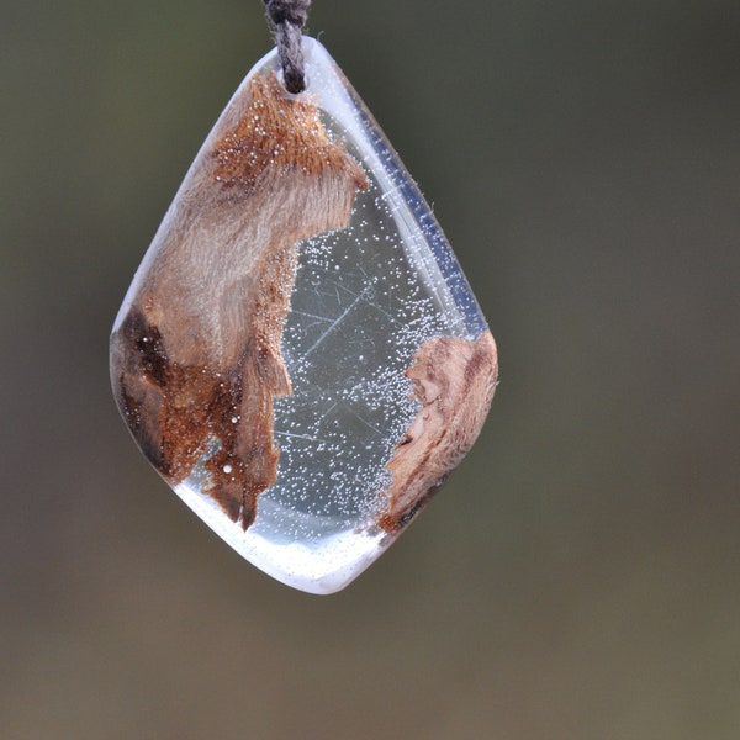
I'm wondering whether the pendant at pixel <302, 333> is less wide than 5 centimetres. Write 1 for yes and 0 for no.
1

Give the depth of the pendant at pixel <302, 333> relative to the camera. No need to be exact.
I'd say 11 centimetres.

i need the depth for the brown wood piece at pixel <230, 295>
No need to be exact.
Around 11 centimetres.

